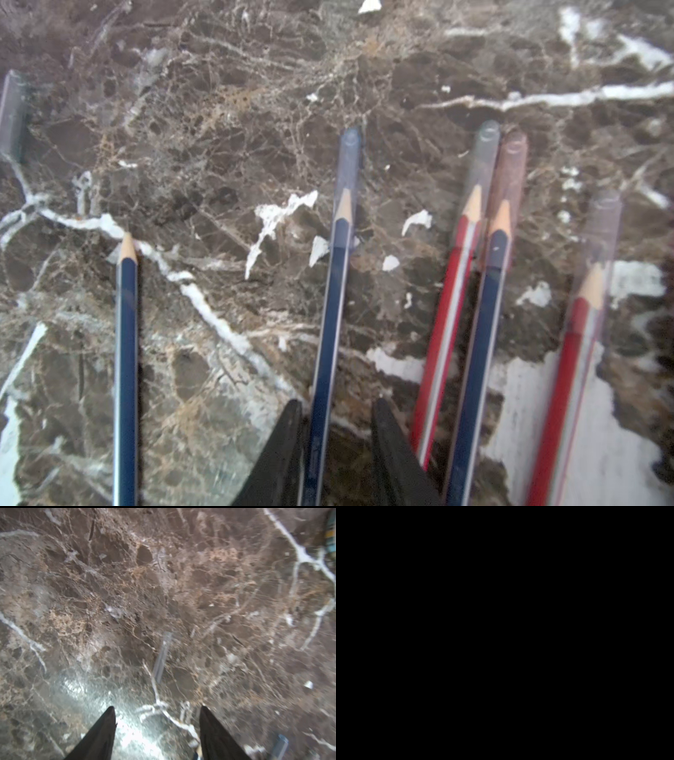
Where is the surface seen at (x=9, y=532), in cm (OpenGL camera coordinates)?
(-13.1, 7.9, -10.5)

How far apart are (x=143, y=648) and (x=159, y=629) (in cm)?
2.4

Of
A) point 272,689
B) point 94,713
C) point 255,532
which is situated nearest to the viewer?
point 94,713

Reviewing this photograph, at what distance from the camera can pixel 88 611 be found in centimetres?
12.4

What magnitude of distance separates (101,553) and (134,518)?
0.143ft

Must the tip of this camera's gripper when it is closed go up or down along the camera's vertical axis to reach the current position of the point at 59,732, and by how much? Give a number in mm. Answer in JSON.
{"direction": "down", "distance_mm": 37}

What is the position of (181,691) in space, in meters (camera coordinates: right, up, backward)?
(0.014, -0.057, -0.151)

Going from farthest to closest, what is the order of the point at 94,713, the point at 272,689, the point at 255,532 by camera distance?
the point at 272,689 > the point at 255,532 > the point at 94,713

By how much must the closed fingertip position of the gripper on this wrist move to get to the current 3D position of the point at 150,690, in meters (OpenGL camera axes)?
(-0.010, -0.004, -0.048)

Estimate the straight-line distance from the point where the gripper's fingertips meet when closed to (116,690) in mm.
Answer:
59

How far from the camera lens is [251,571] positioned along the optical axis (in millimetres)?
159

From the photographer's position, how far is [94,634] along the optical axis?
0.127 m

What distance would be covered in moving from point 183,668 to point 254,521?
0.163 meters

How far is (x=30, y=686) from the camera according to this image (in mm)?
117

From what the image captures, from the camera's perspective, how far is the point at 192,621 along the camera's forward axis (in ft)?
0.484

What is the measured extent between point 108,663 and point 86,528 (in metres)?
0.116

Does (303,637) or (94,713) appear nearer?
(94,713)

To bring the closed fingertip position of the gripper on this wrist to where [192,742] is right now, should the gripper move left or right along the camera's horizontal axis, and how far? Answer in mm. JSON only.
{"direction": "right", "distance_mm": 34}

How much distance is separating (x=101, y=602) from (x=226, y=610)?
0.416ft

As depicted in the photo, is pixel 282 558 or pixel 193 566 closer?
pixel 193 566

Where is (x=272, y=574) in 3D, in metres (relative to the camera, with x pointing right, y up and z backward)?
(0.114, 0.061, -0.165)

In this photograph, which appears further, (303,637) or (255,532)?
(303,637)

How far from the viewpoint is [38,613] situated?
115mm

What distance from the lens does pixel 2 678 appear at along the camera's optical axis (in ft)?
0.366

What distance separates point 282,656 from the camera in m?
0.176

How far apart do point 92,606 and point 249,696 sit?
19.1cm

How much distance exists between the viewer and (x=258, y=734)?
0.581 feet
